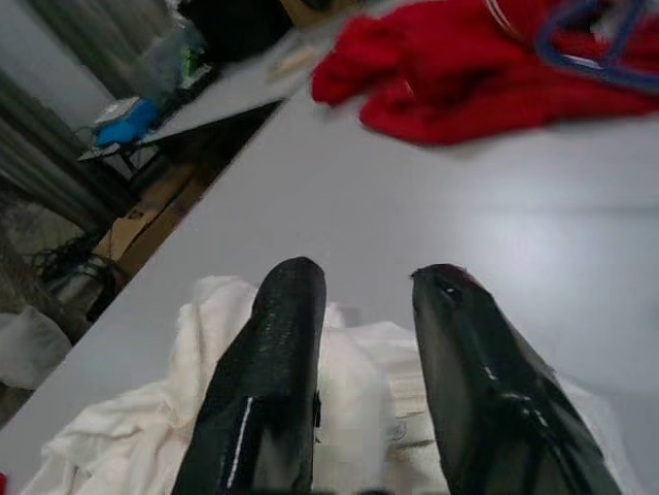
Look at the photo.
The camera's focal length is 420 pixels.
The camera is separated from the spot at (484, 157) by 0.35 m.
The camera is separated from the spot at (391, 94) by 0.46 m.
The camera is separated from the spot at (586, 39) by 0.32 m.
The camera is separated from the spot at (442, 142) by 0.39 m.
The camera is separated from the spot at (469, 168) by 0.35 m.
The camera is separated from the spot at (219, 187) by 0.64 m.
